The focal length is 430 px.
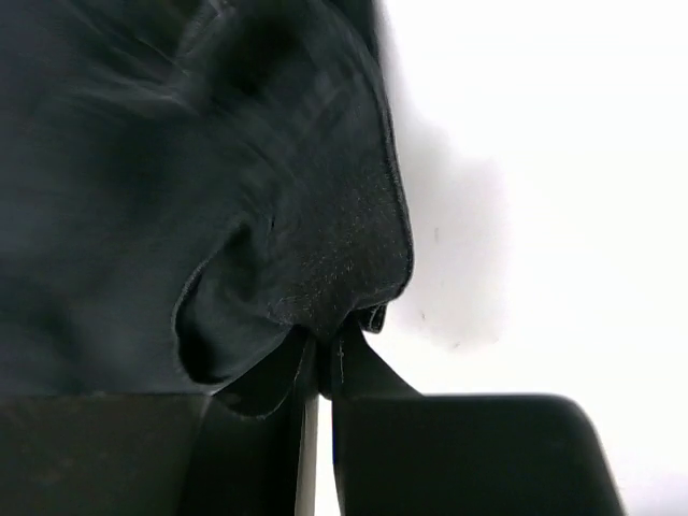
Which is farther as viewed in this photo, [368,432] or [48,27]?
[48,27]

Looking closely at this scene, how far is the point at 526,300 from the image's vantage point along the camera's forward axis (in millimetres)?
207

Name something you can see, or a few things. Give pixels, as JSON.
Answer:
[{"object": "dark cloth", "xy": [323, 247]}]

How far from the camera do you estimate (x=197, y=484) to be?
33 mm

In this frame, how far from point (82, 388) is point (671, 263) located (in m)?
0.353

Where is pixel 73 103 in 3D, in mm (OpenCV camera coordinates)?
(-136, -78, 209)

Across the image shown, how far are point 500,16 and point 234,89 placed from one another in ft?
0.376

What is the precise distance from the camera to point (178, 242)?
0.773 ft

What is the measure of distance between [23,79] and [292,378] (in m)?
0.217

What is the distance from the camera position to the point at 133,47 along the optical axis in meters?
0.193

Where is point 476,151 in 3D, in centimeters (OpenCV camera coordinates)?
(5.6, -4.7, 18.2)

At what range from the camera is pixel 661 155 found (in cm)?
16.4

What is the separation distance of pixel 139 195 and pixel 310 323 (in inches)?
6.20

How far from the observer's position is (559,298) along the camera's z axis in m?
0.202

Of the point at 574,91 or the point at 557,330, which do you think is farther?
the point at 557,330

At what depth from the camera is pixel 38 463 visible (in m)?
0.031

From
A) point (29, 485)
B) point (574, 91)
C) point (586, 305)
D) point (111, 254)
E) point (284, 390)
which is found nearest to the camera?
point (29, 485)

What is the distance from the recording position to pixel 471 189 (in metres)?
0.190
